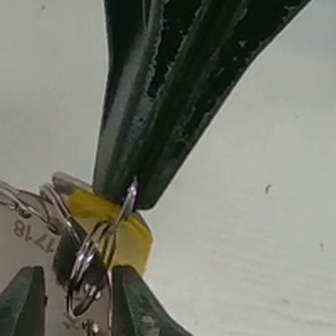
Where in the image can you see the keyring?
(88, 254)

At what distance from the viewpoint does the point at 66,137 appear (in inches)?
13.04

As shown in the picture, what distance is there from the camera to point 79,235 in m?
0.135

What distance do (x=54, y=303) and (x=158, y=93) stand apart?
0.175 feet

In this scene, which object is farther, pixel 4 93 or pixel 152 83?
pixel 4 93

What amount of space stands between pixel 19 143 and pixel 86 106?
0.045 meters

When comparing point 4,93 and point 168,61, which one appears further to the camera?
point 4,93

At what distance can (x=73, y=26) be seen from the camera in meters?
0.382

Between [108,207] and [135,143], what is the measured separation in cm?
1.8

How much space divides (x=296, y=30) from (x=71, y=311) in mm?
331

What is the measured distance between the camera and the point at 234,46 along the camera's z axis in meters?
0.110

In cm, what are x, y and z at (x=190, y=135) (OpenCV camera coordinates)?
(0.4, -0.6, 12.1)

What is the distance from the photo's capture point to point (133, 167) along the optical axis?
125 millimetres

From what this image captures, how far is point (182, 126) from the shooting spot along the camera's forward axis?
12.0 cm

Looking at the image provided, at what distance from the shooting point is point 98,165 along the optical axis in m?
0.133

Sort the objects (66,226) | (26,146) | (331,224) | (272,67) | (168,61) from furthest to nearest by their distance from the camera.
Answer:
(272,67), (331,224), (26,146), (66,226), (168,61)

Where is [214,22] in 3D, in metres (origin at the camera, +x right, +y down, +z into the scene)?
(0.007, -0.023, 0.107)

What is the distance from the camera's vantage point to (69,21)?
0.384m
